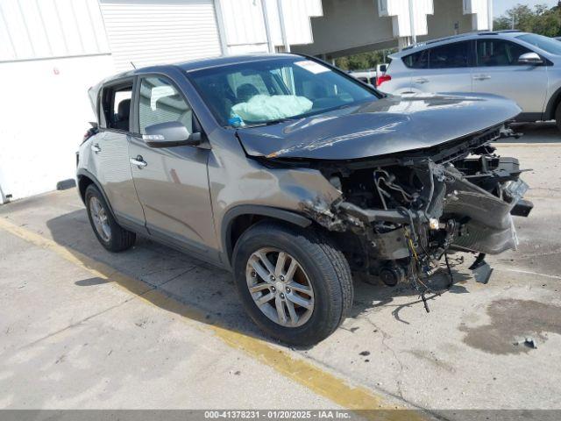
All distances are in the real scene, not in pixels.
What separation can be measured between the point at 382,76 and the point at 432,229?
739 cm

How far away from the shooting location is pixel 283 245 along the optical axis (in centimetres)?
296

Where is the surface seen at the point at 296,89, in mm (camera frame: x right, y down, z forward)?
(131, -974, 4004)

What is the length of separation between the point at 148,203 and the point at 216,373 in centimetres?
174

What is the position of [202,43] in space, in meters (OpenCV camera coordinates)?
(-1.97, -4.24, 12.59)

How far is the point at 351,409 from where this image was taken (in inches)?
104

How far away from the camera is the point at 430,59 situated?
9.09 m

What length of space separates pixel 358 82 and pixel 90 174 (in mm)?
2950

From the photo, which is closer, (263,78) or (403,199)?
(403,199)

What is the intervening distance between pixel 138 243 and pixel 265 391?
3375 mm

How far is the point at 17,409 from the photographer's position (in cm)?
304

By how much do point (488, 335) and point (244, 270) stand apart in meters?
1.59

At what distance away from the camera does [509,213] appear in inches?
134

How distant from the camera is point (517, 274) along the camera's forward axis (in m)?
3.80

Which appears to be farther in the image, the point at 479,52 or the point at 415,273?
the point at 479,52

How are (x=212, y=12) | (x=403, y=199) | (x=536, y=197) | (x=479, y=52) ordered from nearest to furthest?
(x=403, y=199), (x=536, y=197), (x=479, y=52), (x=212, y=12)

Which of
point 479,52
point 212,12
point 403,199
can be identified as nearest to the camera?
point 403,199

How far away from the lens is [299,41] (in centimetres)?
1568

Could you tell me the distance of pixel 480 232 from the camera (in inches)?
130

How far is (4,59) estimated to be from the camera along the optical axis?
9.02m

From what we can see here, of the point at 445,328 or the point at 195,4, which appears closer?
the point at 445,328

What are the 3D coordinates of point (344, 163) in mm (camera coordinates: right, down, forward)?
(360, -266, 2809)

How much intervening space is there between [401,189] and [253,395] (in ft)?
4.81
